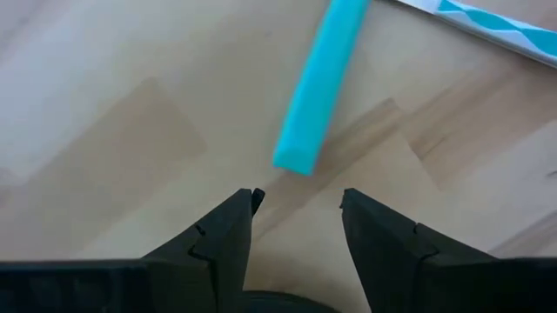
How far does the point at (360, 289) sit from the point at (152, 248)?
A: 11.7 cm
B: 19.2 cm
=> A
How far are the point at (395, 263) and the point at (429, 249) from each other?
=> 1.0 cm
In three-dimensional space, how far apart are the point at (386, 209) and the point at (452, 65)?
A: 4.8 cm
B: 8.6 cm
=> B
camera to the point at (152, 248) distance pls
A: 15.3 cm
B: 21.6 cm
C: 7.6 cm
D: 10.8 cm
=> A
